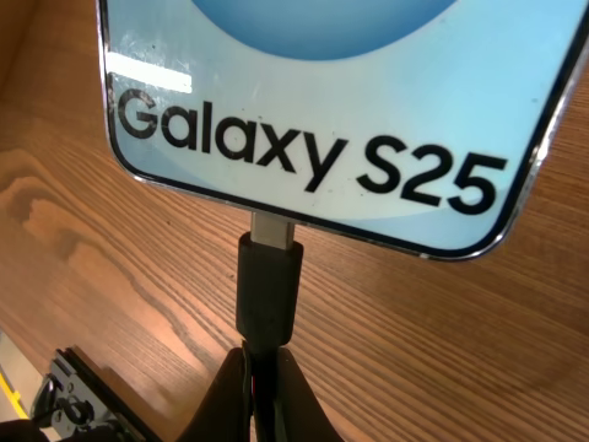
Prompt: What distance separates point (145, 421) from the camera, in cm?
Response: Depth: 40.4 cm.

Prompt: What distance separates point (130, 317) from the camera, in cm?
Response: Depth: 43.4 cm.

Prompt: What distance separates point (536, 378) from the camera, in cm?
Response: Depth: 27.8 cm.

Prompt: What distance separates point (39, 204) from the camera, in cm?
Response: Depth: 53.8 cm.

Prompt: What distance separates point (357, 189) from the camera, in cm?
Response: Depth: 6.2 cm.

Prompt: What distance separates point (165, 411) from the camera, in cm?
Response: Depth: 39.6 cm.

